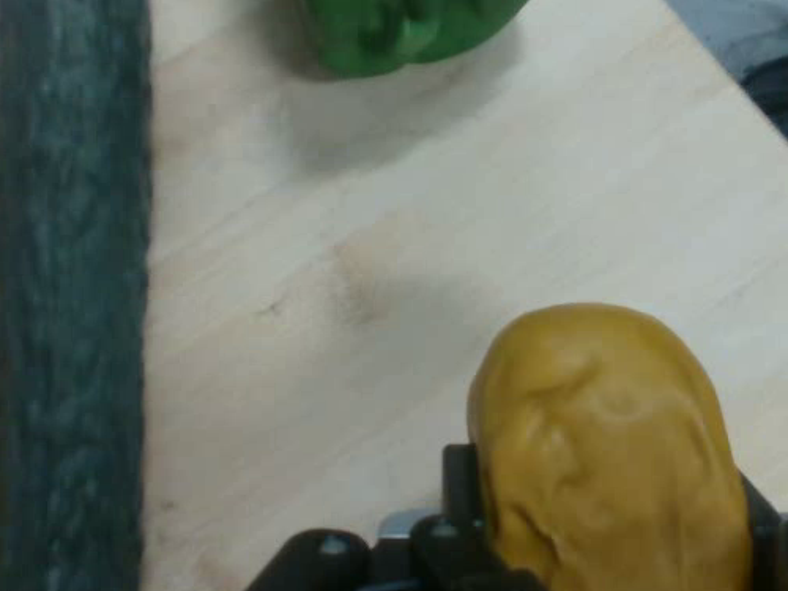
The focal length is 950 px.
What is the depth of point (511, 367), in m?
0.158
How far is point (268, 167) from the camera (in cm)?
27.0
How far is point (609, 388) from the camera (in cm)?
15.1
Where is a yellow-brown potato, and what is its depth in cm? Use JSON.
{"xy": [612, 472], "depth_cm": 14.6}
